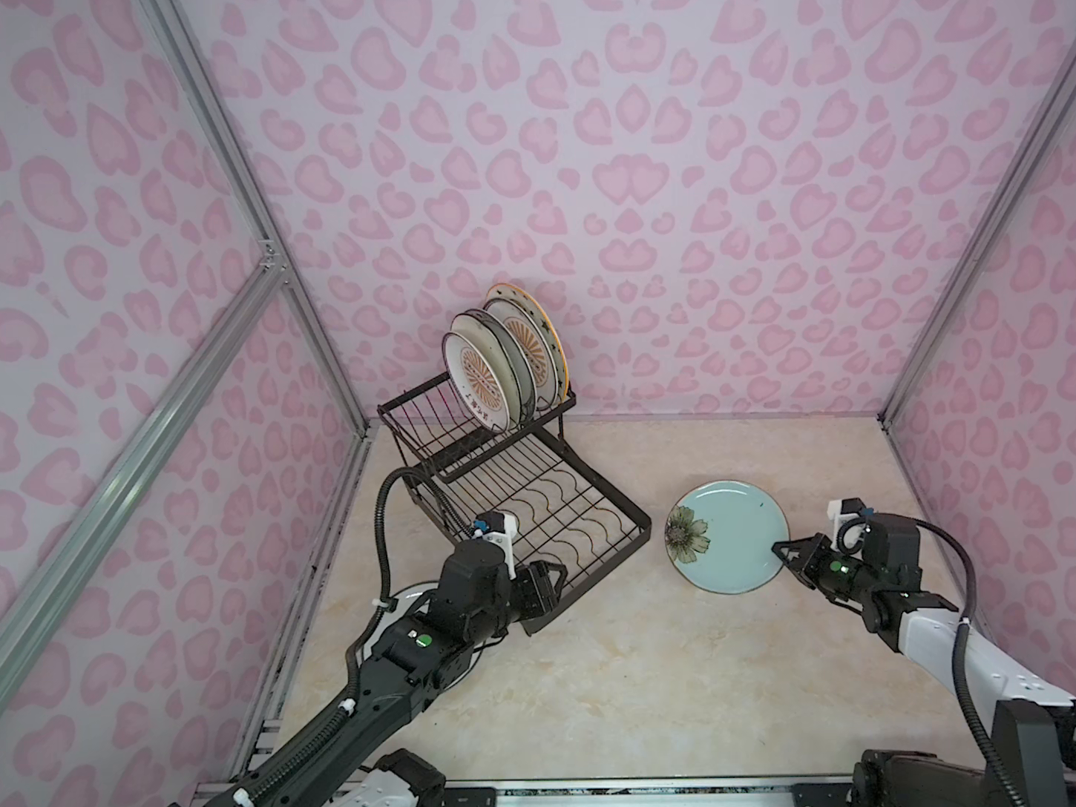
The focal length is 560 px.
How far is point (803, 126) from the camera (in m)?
0.831
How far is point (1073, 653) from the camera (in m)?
0.812
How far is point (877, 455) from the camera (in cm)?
117.0
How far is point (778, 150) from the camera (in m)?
0.861
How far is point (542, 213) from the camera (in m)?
0.927
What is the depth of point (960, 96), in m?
0.793
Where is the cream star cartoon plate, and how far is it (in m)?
(496, 292), 0.902 m
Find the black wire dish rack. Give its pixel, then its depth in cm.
(559, 508), 105.3 cm
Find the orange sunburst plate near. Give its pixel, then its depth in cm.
(468, 377), 94.9 cm
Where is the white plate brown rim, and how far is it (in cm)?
(482, 343), 86.8 cm
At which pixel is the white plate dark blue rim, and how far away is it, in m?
(514, 349), 0.828 m
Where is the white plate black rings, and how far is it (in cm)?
(361, 646), 60.3 cm
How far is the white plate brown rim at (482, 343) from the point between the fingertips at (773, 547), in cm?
56.1
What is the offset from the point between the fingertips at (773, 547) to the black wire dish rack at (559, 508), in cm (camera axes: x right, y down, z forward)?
-35.3, -4.9, 16.9
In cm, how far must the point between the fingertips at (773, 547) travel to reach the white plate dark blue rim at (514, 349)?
50.8
